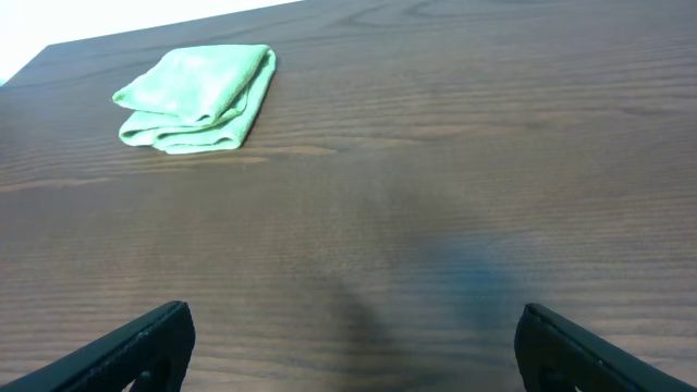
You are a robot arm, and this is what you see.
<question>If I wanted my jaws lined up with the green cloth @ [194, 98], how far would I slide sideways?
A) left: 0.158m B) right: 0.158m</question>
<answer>A) left: 0.158m</answer>
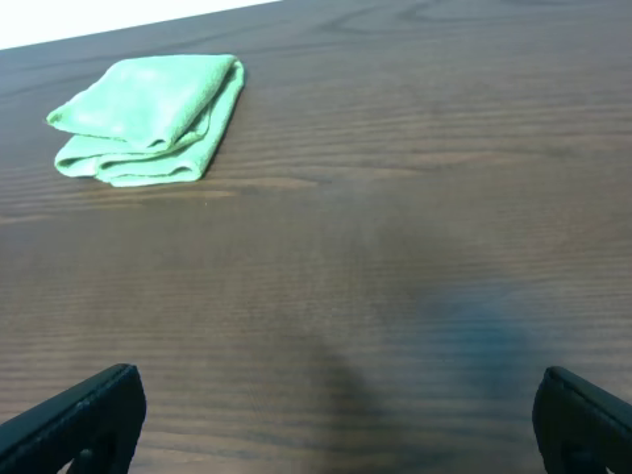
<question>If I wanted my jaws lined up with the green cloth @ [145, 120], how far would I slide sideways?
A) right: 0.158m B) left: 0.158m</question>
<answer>B) left: 0.158m</answer>
